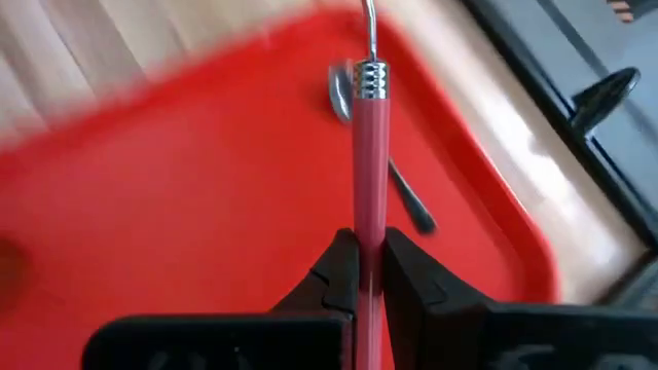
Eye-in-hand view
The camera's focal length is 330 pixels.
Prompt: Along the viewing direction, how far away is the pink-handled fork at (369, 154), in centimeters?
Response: 9.0

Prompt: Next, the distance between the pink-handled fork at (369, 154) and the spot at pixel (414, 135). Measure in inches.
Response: 9.8

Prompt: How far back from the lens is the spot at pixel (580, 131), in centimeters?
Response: 33.3

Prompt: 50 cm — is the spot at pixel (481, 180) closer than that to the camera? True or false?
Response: True

